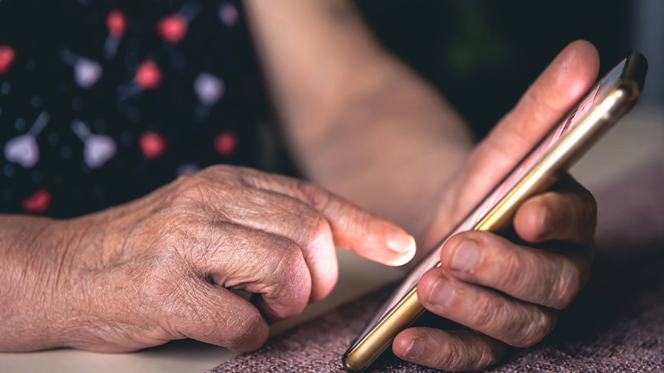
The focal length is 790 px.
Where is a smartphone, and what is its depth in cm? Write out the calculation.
Pixel: (510, 196)
Edge pixels: (345, 366), (645, 60)
Apparent span = √((645 - 345)² + (366 - 60)²) = 429 px
Real span ≈ 14.3 cm
Depth = focal length × real span / apparent span = 790 × 14.3 / 429 = 26.3 cm
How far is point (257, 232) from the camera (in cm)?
29.3
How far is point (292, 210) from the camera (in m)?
0.30
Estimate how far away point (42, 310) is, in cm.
30.0
